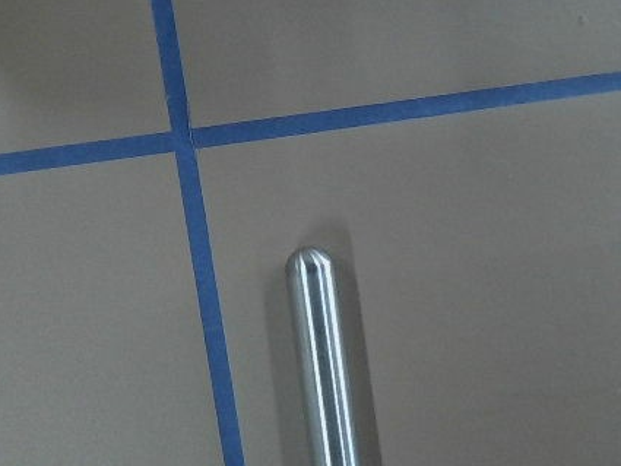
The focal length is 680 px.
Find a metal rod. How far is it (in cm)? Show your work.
Pixel: (311, 284)
Edge pixels: (308, 425), (350, 419)
Size in pixels = sqrt((350 - 308)^2 + (425 - 419)^2) = 42 px
Actual size ≈ 2.1 cm
Depth = focal length * actual size / size in pixels = 680 * 2.1 / 42 = 34.0 cm
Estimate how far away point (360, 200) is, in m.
0.337
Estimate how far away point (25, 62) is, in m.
0.317
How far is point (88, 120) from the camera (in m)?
0.322
